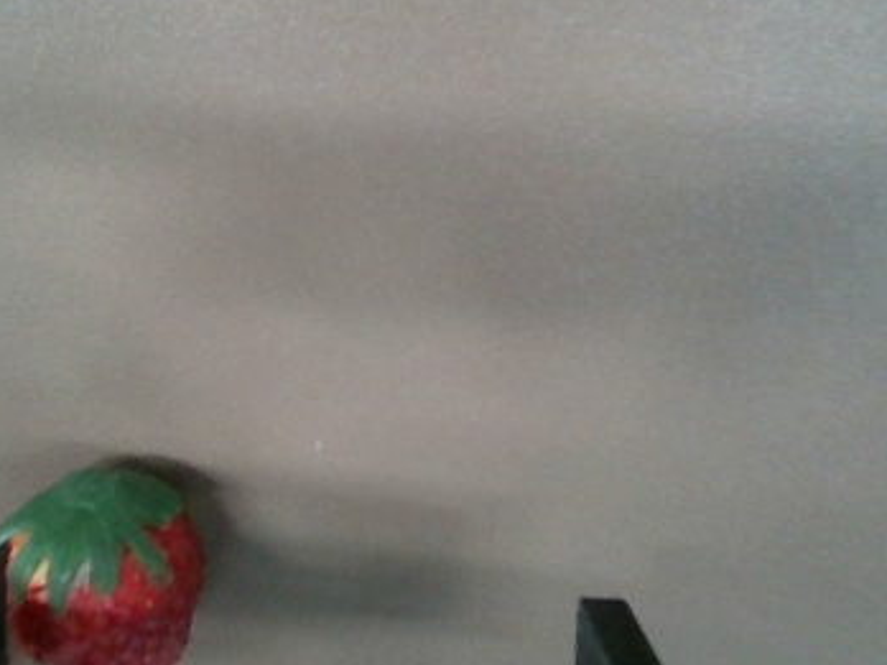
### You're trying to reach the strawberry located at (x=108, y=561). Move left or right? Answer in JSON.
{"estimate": "left"}

